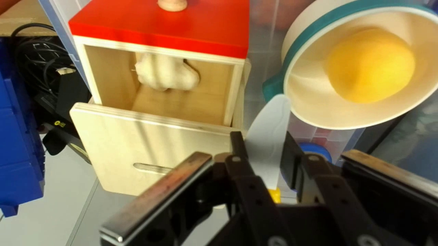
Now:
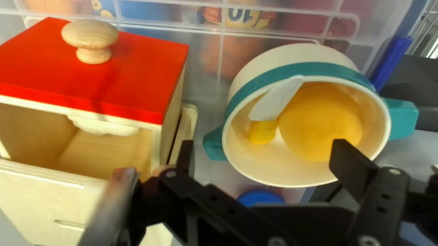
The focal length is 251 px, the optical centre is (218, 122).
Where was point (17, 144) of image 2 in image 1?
[104, 93]
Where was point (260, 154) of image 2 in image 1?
[313, 101]
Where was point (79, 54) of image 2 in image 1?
[161, 2]
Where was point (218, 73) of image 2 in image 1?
[273, 23]
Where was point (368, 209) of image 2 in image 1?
on the gripper
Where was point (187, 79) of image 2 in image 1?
hidden
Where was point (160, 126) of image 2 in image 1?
[242, 60]
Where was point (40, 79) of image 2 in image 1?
[137, 23]
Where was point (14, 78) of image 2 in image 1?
[116, 23]
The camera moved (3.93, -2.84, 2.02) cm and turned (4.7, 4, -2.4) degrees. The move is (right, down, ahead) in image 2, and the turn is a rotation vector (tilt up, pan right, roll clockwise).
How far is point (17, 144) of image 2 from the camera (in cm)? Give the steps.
Same point in image 1: (104, 93)
Lens distortion: small
With the camera's turn undone = (104, 93) rotated by (-4.7, -4, 2.4) degrees = (84, 108)
Shift in x = 84 − 17 = 67 px
Pixels from centre = 84 − 218 = -134 px
Depth = (focal length × move right − pixels from centre × move ahead) / shift = (251 × 3.93 − (-134) × 2.02) / 67 = (986.43 − (-270.68)) / 67 = 1257.11 / 67 = 18.8 cm
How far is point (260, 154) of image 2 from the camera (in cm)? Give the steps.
Same point in image 1: (313, 101)
Lens distortion: small
With the camera's turn undone = (313, 101) rotated by (-4.7, -4, 2.4) degrees = (294, 125)
Shift in x = 294 − 260 = 34 px
Pixels from centre = 294 − 218 = 76 px
Depth = (focal length × move right − pixels from centre × move ahead) / shift = (251 × 3.93 − 76 × 2.02) / 34 = (986.43 − 153.52) / 34 = 832.91 / 34 = 24.5 cm
